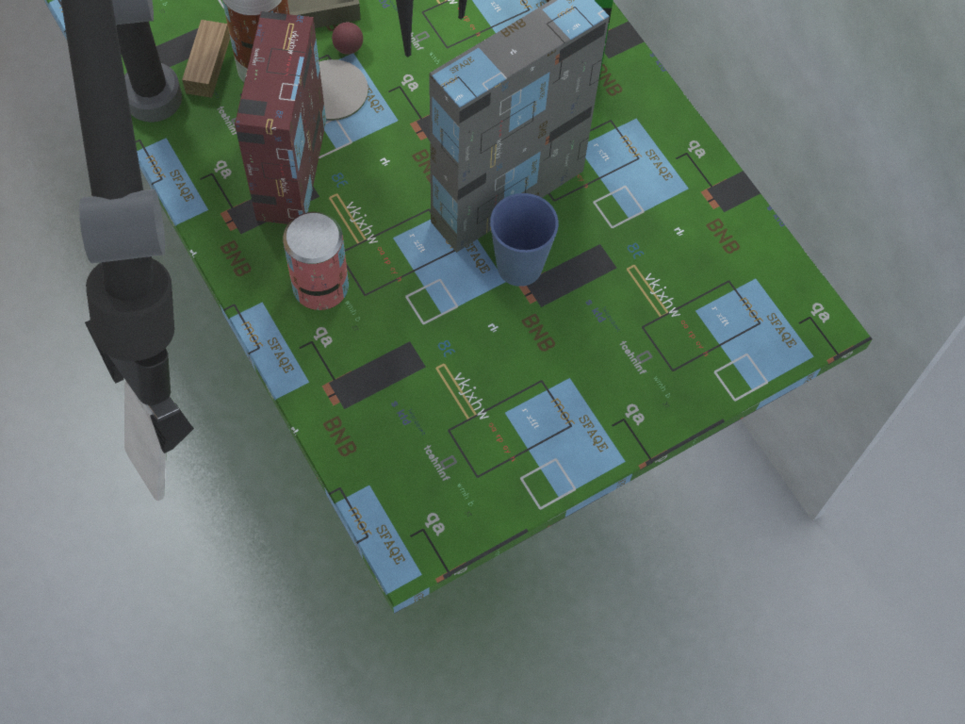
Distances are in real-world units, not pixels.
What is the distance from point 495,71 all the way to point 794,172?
0.698 metres

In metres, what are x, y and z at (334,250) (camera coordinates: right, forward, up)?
(-0.164, 1.588, 0.123)

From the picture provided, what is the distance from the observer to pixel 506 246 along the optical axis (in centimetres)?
161.6

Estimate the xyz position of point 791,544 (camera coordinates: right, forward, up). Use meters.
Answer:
(0.542, 2.530, -0.320)

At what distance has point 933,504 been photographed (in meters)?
2.568

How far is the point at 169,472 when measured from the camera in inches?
100.54

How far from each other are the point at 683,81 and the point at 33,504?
1.326 m

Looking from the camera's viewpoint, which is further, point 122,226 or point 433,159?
point 433,159

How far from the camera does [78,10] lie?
1.195 meters

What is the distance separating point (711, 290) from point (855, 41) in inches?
13.89

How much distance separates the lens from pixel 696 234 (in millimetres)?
1749

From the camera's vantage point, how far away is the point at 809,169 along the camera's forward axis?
6.519 feet

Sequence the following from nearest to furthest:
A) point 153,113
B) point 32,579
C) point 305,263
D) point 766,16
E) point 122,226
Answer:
point 122,226
point 305,263
point 153,113
point 766,16
point 32,579

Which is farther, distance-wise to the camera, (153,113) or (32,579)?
(32,579)

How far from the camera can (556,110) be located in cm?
160.2

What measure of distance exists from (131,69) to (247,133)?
24.6 centimetres

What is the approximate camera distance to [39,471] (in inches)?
100.31

